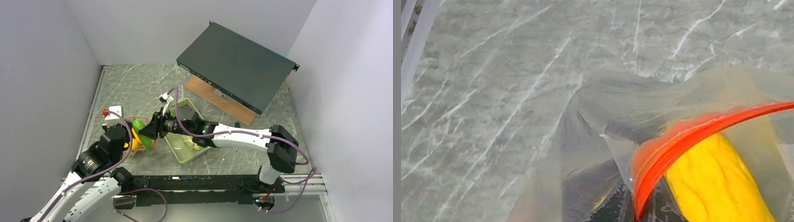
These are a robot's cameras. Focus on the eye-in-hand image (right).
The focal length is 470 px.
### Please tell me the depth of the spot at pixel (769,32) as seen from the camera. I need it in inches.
15.5 in, roughly.

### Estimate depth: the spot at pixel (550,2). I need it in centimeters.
Approximately 44.3 cm.

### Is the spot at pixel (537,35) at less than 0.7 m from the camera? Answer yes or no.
Yes.

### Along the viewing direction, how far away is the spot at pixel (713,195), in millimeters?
I'd estimate 263 mm.

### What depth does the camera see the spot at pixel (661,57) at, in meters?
The spot at pixel (661,57) sits about 0.403 m away.

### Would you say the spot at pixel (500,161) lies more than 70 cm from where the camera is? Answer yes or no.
No.

